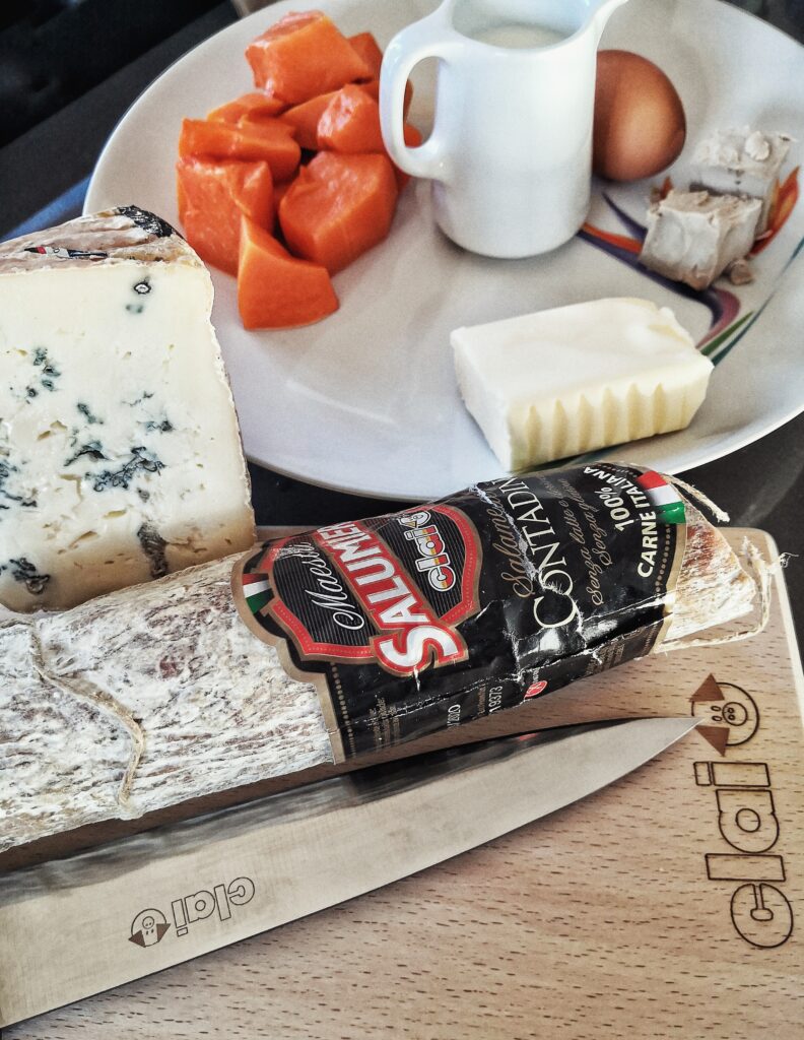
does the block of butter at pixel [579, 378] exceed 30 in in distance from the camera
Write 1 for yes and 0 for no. 0
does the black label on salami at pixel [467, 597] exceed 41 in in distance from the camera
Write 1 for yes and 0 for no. 0
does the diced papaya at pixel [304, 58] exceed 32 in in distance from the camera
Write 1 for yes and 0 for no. 0
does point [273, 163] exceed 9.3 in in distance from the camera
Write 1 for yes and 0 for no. 1
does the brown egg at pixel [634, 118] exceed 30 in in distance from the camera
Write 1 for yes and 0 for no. 0
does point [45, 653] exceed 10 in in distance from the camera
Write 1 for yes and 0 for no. 1
